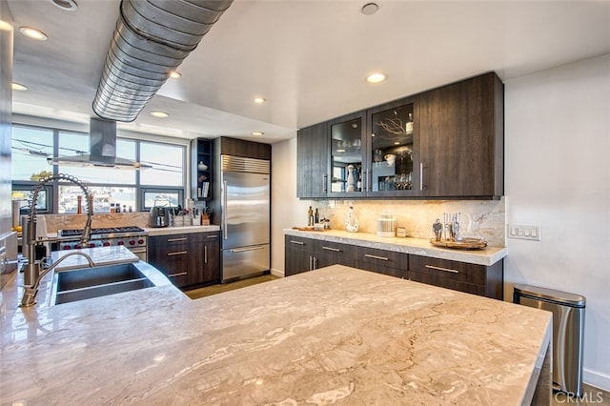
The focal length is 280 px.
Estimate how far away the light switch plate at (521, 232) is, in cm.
228.7
